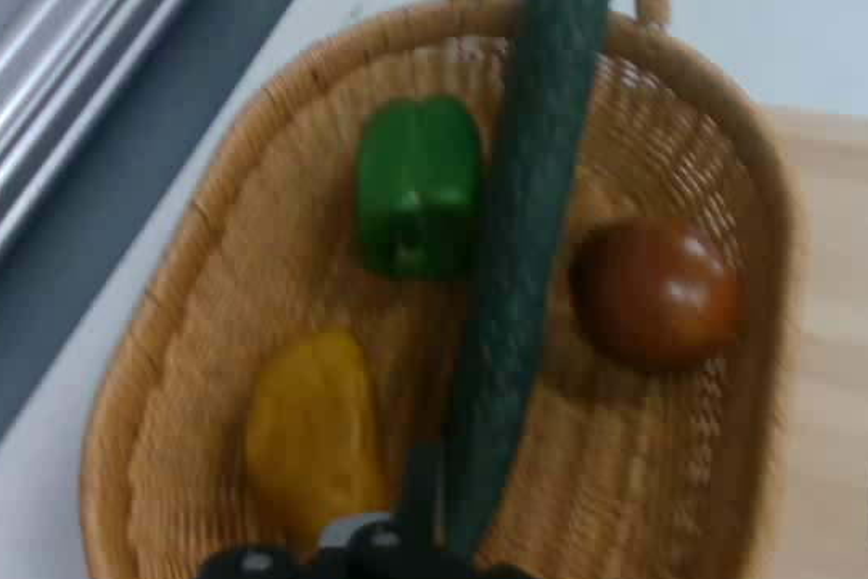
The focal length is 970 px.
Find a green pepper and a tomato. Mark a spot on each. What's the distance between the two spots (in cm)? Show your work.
Green pepper: pixel (417, 182), depth ≈ 43.4 cm
Tomato: pixel (658, 291), depth ≈ 40.8 cm
Difference in the image plane ≈ 11.4 cm
Depth difference = 43.4 − 40.8 = 2.6 cm
Total distance = √(difference in the image plane² + depth difference²) = √(11.4² + 2.6²) = 11.7 cm
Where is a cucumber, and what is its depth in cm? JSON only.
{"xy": [523, 230], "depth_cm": 40.8}
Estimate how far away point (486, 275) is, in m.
0.412
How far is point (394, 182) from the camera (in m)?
0.434
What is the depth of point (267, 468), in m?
0.389
